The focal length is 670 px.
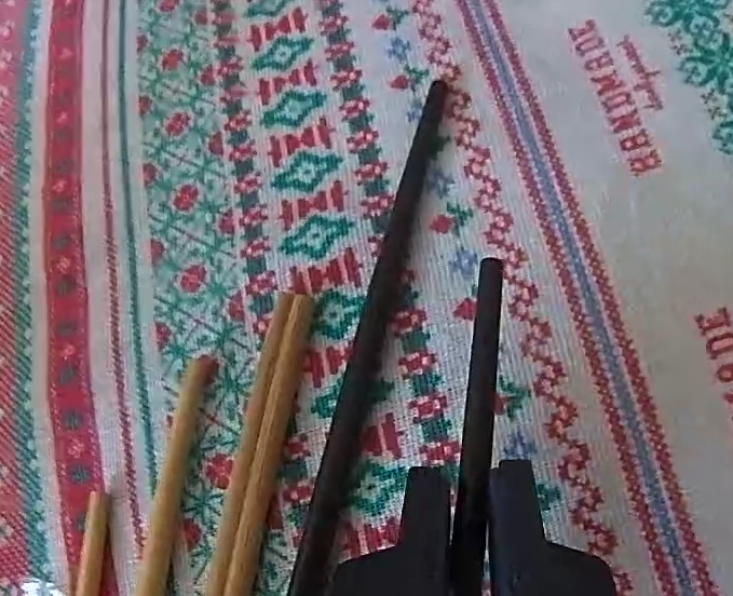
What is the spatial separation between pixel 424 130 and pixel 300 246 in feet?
0.118

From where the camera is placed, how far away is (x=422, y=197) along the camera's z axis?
0.534 ft

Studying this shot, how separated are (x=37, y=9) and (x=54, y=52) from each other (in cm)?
2.7

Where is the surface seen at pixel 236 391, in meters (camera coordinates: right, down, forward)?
(-0.027, 0.019, 0.164)

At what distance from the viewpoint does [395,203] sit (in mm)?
162

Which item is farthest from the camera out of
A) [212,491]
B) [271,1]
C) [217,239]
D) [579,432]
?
[271,1]

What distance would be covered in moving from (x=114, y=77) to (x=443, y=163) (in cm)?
10.5

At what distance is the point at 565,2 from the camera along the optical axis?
0.167m

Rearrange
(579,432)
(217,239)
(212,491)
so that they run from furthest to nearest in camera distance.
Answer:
1. (217,239)
2. (212,491)
3. (579,432)

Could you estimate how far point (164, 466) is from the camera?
160mm

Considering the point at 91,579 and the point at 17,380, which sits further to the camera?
the point at 17,380

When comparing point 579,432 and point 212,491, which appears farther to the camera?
point 212,491

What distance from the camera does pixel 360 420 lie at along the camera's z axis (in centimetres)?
14.9

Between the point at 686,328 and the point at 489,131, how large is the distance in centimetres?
5.9

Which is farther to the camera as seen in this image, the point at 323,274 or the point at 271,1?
the point at 271,1

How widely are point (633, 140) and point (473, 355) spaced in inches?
2.15

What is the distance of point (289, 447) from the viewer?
155 millimetres

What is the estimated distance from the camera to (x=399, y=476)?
145 millimetres

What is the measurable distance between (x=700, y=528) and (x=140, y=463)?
0.113 metres

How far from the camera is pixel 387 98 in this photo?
17.6cm

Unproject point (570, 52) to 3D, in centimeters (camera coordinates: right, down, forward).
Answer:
(4.3, -5.3, 16.2)

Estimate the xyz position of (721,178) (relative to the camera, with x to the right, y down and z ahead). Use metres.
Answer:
(0.067, -0.023, 0.140)

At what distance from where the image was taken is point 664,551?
0.122m
